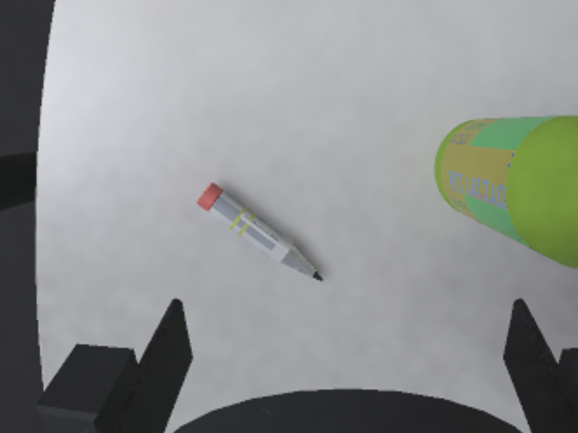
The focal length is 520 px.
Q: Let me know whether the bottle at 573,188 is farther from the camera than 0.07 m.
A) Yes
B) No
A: A)
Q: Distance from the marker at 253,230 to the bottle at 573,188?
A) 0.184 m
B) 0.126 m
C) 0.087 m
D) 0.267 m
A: A)
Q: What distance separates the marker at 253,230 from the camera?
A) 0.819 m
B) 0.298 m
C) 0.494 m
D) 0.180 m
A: B)
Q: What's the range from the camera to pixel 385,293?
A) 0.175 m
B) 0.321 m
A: B)
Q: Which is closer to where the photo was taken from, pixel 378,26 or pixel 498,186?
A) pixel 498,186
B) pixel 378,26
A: A)
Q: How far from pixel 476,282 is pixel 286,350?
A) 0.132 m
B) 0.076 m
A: A)
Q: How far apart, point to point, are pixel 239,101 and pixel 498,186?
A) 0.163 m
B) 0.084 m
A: A)
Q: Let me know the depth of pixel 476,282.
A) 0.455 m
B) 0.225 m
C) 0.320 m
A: C)
